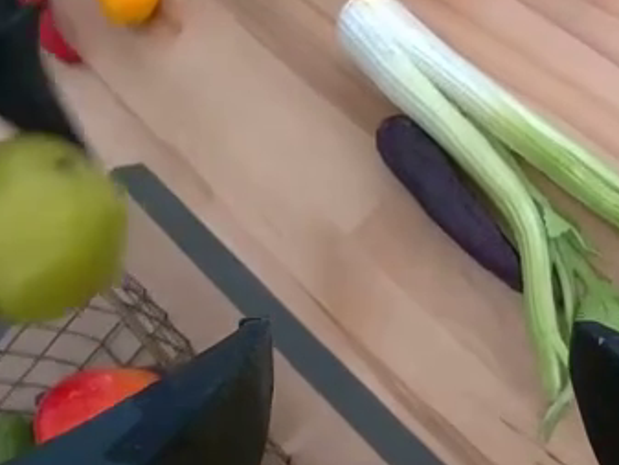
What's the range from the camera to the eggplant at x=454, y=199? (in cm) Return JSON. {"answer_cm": 37.4}
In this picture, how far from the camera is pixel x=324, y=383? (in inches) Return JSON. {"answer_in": 15.9}
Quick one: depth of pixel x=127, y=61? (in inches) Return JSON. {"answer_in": 21.3}
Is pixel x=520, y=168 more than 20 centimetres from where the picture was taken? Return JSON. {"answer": true}
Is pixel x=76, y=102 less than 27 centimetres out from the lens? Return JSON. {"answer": false}
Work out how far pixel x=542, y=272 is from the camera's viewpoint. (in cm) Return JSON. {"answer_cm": 33.2}
